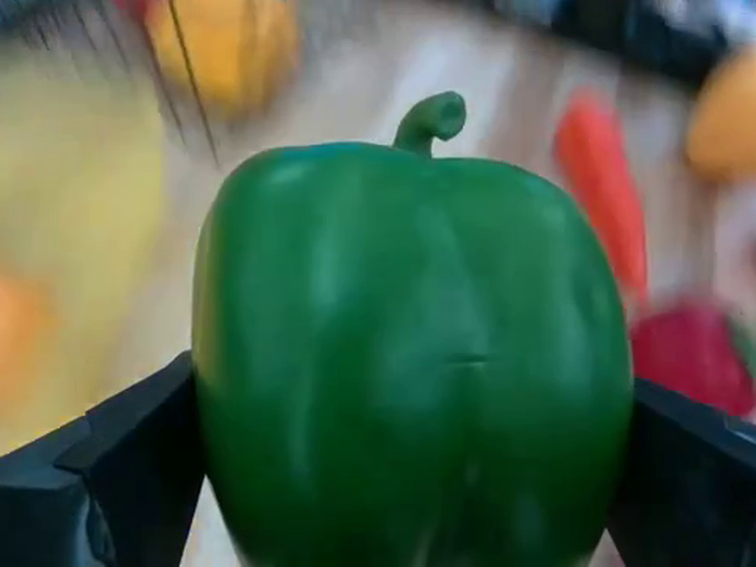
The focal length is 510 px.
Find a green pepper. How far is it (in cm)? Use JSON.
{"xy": [411, 353], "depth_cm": 6.9}
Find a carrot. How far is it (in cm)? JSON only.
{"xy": [591, 156], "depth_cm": 32.7}
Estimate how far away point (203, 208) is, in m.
0.304
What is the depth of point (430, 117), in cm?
9.4
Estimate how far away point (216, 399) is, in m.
0.078
